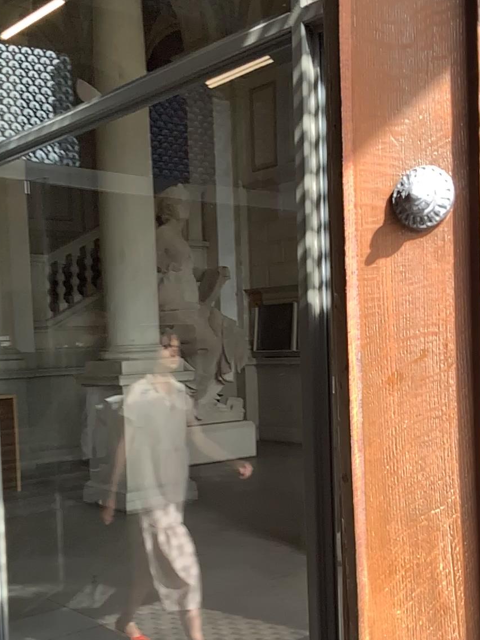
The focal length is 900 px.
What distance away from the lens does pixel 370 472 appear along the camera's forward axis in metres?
0.93

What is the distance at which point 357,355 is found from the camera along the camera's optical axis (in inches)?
36.9

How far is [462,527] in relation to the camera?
892 mm

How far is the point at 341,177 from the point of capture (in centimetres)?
97

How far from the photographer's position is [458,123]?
89cm

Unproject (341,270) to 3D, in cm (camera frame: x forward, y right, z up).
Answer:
(98, 11, 5)

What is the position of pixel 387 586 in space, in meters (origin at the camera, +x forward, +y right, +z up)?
(0.92, 0.15, -0.28)

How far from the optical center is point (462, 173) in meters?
0.89

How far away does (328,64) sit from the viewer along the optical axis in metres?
1.01

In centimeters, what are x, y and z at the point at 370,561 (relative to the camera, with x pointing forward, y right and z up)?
(93, 14, -26)

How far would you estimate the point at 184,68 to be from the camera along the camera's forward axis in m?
2.41

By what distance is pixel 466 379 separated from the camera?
35.1 inches
